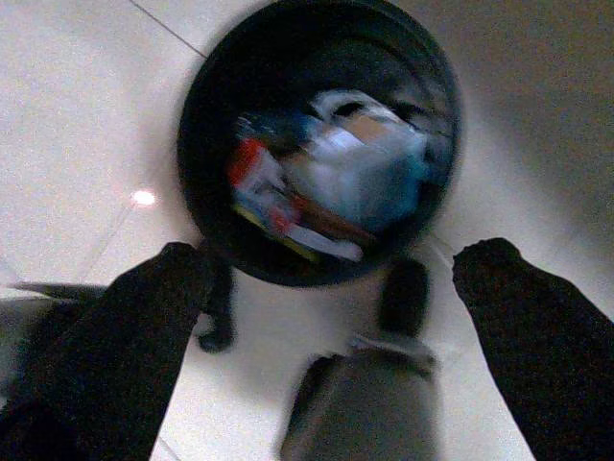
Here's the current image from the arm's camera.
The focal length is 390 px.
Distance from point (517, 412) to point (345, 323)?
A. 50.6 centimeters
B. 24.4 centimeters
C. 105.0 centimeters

A. 50.6 centimeters

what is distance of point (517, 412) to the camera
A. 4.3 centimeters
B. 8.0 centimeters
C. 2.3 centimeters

B. 8.0 centimeters

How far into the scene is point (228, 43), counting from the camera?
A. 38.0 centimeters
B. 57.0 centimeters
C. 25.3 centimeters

A. 38.0 centimeters

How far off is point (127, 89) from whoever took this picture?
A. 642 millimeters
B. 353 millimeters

A. 642 millimeters

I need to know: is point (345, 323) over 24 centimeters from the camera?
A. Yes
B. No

A. Yes

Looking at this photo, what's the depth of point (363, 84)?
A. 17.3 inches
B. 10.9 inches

A. 17.3 inches

